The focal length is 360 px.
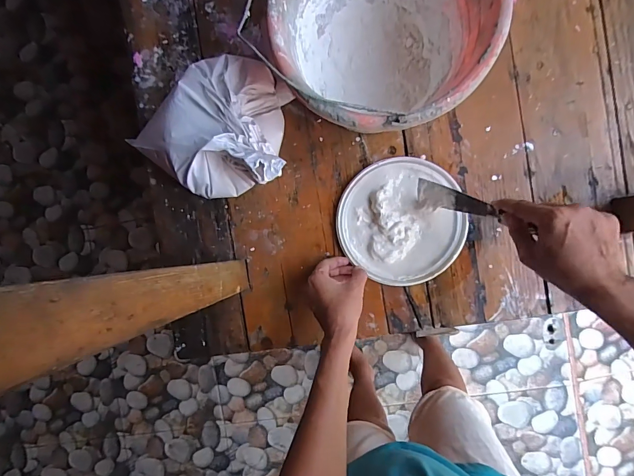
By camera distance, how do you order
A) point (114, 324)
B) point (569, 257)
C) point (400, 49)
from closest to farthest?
point (114, 324) → point (569, 257) → point (400, 49)

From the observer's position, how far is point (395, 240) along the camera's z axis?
0.52 meters

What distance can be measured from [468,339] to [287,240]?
935 mm

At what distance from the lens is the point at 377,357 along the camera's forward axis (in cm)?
122.8

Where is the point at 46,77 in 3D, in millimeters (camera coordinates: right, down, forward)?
(-1006, -590, 1337)

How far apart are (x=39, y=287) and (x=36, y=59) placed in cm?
160.8

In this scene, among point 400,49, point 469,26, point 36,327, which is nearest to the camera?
point 36,327

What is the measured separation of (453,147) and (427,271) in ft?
0.59

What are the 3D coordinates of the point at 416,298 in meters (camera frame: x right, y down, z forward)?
(0.145, 0.091, 0.529)

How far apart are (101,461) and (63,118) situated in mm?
1279

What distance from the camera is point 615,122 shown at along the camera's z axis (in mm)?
521

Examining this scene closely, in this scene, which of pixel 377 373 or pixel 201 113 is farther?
pixel 377 373

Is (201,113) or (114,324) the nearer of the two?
(114,324)

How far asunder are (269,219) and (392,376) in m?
0.91

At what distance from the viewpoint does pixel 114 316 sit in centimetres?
21.4

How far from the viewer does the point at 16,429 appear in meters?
1.29

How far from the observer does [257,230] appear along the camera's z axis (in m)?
0.54

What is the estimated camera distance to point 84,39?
1.24m

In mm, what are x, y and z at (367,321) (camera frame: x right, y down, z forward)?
(74, 125, 532)

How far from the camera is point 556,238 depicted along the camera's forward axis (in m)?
0.36

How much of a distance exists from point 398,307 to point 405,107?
11.16 inches

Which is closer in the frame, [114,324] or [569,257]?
[114,324]

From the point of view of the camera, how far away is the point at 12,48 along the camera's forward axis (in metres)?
1.28
